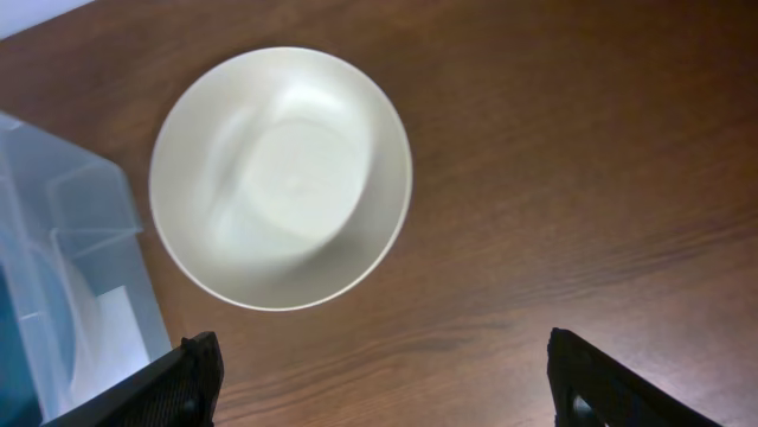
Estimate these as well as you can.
Prompt: left or right for the white bowl at pixel (282, 172)
Response: left

Prompt: The white bowl at pixel (282, 172) — depth?
Response: roughly 34.2 centimeters

